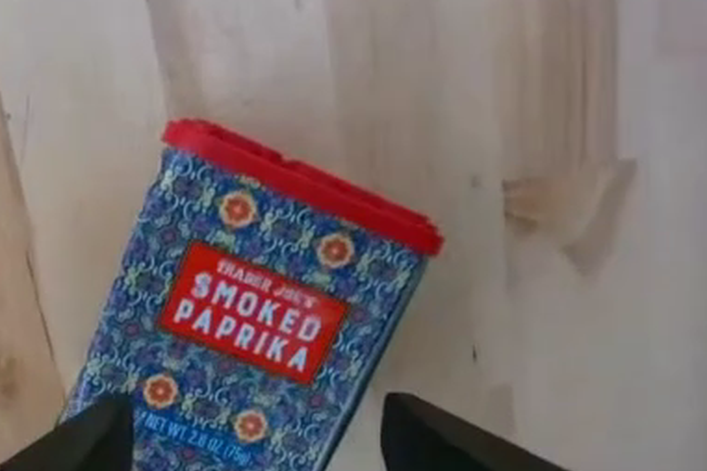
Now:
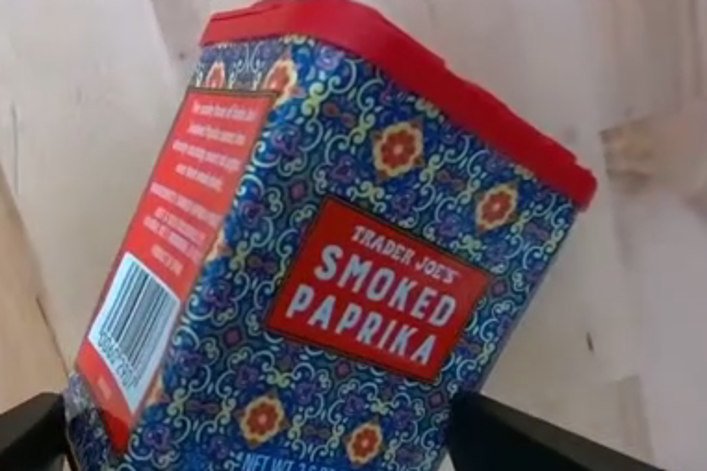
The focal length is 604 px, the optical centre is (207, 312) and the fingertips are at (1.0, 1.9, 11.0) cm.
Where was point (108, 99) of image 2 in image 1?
[106, 102]
